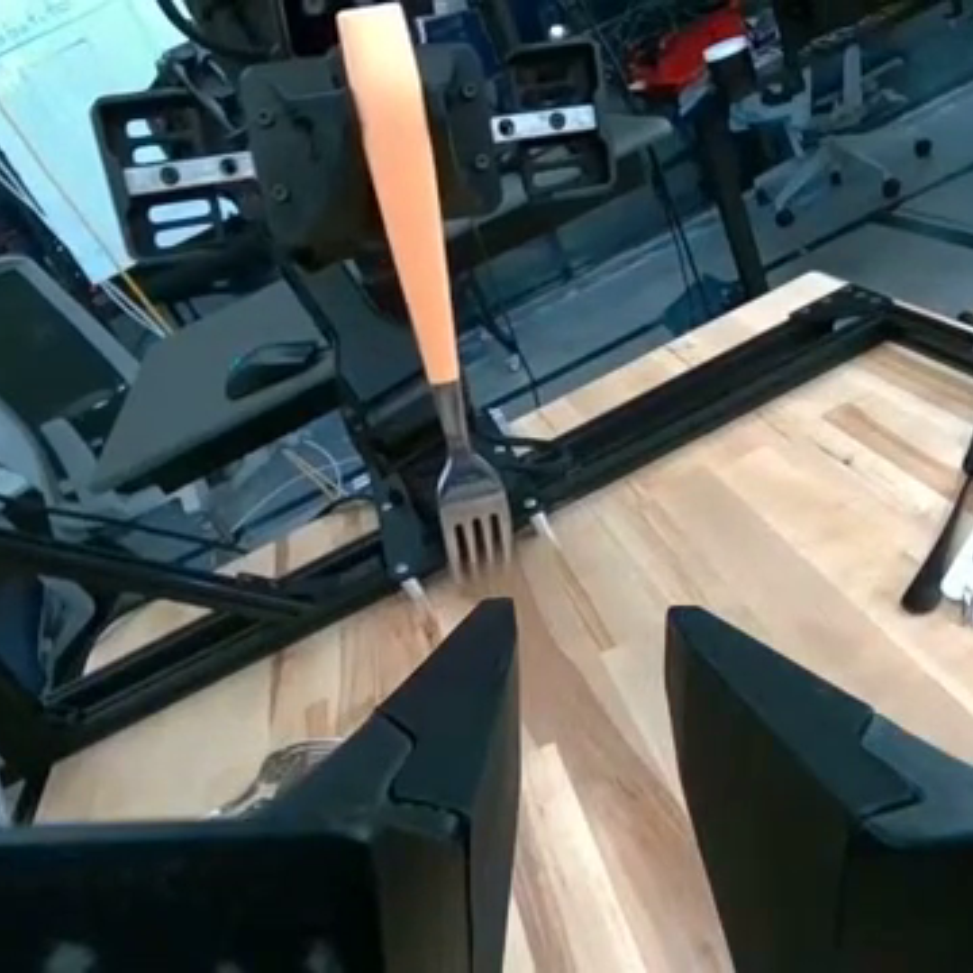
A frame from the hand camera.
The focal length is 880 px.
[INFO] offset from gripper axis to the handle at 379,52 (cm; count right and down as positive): -5.4, -8.4
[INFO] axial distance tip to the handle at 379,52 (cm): 17.7
